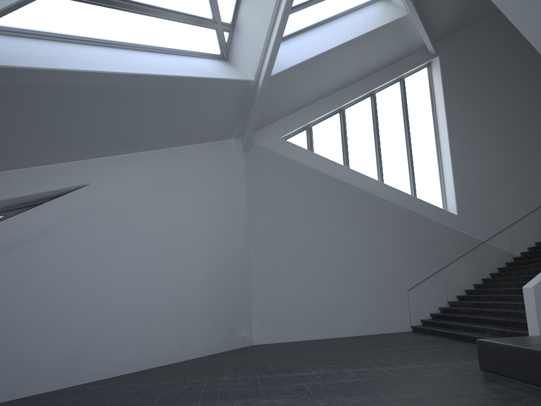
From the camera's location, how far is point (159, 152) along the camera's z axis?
39.8 ft

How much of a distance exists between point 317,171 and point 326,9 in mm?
4832

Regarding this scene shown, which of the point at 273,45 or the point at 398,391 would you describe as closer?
the point at 398,391

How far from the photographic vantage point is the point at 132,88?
9948 mm

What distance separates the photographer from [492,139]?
62.6ft

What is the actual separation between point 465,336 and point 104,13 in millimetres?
10750

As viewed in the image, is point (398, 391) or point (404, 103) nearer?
point (398, 391)

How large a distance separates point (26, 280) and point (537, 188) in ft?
58.3

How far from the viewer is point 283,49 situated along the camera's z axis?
587 inches

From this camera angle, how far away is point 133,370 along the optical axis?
33.9ft

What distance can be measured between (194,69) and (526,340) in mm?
8609

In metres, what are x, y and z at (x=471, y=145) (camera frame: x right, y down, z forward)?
(7.23, -2.08, 18.68)

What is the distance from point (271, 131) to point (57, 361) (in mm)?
9389

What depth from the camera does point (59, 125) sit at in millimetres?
9002

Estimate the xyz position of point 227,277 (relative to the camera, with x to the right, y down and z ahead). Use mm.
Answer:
(-1132, 1974, 13861)

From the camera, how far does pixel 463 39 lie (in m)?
19.5

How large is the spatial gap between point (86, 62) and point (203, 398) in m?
5.88

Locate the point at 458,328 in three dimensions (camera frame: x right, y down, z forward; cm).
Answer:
(502, 333, 1391)

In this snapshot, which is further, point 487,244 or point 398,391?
point 487,244

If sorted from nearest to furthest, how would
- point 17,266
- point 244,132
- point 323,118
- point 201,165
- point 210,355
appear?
point 17,266 → point 210,355 → point 201,165 → point 244,132 → point 323,118

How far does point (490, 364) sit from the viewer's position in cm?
734

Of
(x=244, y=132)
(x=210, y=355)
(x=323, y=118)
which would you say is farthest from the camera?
(x=323, y=118)

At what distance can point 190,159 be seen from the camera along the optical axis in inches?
514
